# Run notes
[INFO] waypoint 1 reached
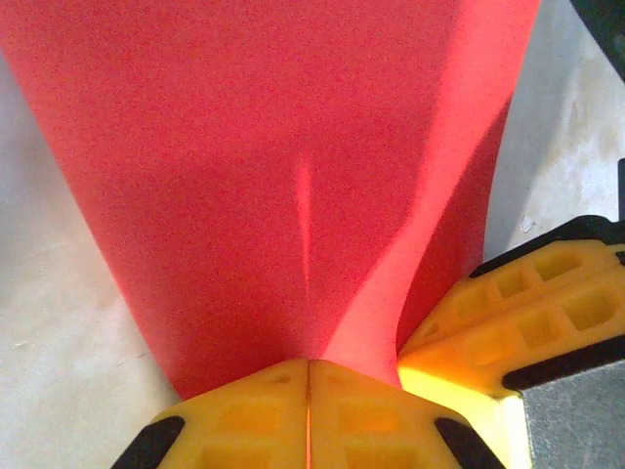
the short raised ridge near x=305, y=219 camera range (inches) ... 3.6
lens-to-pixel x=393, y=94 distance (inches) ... 4.0
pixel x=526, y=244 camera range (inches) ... 4.5
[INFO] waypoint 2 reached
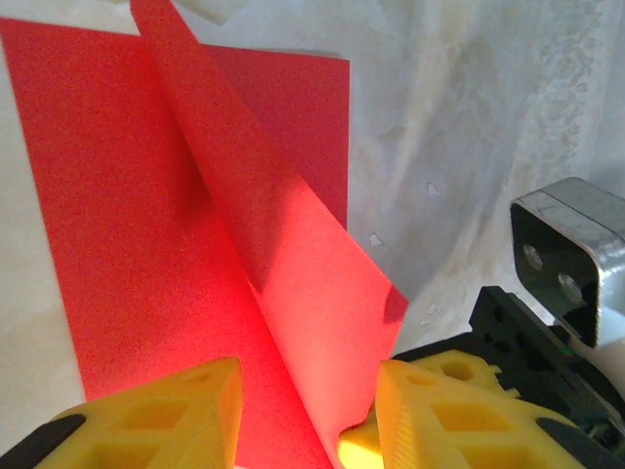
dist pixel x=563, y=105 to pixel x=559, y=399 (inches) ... 12.8
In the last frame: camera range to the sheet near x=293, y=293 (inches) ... 4.2
